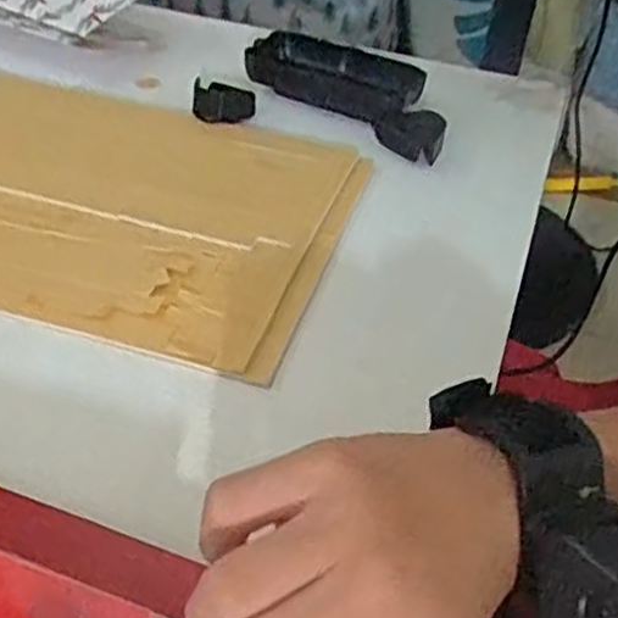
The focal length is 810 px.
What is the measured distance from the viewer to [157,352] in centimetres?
34.2

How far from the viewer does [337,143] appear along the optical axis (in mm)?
489

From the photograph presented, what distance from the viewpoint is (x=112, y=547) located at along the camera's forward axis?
0.26 metres

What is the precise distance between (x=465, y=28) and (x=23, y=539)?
1.32 meters

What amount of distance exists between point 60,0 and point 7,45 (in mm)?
45

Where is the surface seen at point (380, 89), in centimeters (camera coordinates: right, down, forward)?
(4.4, -13.6, 51.3)

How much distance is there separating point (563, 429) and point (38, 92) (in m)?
0.38

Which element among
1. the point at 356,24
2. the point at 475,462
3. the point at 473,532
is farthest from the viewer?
the point at 356,24

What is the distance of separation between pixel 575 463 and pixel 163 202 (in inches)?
9.85

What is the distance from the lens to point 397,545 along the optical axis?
205 millimetres

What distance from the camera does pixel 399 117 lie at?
0.50 m

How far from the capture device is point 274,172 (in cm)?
44.9

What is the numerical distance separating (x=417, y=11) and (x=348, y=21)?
0.398ft

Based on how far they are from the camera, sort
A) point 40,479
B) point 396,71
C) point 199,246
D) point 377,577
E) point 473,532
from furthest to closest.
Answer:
point 396,71 → point 199,246 → point 40,479 → point 473,532 → point 377,577

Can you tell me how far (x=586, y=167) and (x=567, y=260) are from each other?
0.45m

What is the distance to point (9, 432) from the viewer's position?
0.30m

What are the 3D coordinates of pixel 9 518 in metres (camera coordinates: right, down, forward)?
(-0.099, 0.069, 0.264)

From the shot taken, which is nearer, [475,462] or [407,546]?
[407,546]

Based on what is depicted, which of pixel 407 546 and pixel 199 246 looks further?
pixel 199 246

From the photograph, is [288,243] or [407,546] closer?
[407,546]

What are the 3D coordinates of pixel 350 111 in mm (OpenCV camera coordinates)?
(26, -123, 515)

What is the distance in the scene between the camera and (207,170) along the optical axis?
44.3 cm

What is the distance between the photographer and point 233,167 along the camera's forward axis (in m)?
0.45
